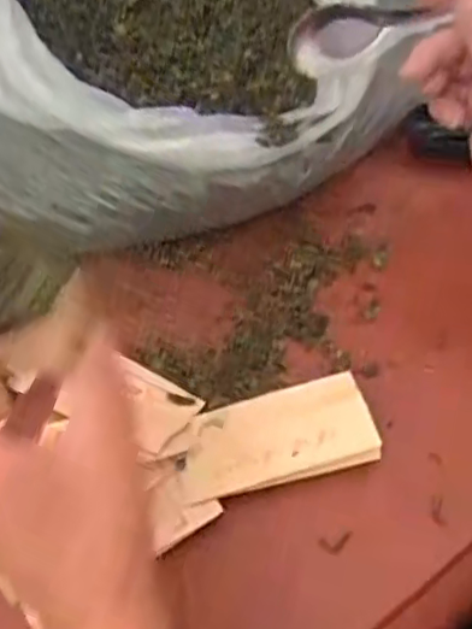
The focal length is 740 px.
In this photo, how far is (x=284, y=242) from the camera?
1.626ft

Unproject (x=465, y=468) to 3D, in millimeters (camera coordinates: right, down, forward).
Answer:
(125, 84, 405)

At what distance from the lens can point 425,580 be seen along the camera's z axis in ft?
1.24

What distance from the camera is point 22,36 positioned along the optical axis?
1.548 feet

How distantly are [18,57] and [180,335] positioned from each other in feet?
0.66

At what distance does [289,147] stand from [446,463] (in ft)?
0.68

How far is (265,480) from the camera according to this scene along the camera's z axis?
1.287 feet

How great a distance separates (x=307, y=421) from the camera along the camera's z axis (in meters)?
0.40

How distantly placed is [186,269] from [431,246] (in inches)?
6.70

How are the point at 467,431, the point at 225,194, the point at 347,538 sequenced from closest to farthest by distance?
the point at 347,538
the point at 467,431
the point at 225,194

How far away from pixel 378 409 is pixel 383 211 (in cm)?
16.4

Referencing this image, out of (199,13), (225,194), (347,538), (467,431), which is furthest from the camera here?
(199,13)

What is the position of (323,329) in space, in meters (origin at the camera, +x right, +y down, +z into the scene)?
(0.054, 0.009, 0.459)

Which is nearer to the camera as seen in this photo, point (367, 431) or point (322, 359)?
point (367, 431)

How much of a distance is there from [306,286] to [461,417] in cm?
12.6

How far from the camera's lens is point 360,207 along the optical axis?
52.4 centimetres

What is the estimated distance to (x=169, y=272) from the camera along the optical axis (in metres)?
0.50

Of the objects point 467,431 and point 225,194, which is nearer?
point 467,431

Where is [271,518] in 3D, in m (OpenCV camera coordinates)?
(0.018, 0.107, 0.386)

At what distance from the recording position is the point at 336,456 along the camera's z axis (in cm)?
39.1

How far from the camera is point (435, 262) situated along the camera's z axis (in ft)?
1.67

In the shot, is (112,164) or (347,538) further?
(112,164)

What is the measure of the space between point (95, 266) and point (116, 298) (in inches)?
1.13
